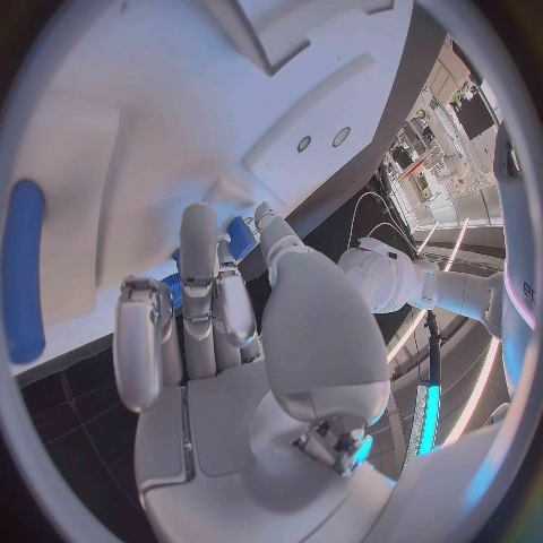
The difference in camera distance, the spot at x=388, y=322 minus the spot at x=293, y=146, is 97.8 cm.
The distance of the spot at x=162, y=187 from the spot at x=326, y=191 is about 28.0 cm.
In this image, the depth of the spot at x=162, y=187 is roughly 6.5 cm.
The range from the camera to the spot at x=261, y=154 is 8.9 cm.
From where the picture was taken, the spot at x=326, y=191 is about 26.9 cm away.
Seen from the camera, the spot at x=179, y=170 lies at a depth of 6.5 cm.
The spot at x=221, y=200 is at a depth of 10.4 cm.
The segment joining the spot at x=221, y=200 and the spot at x=261, y=154 has a length of 3.9 cm.
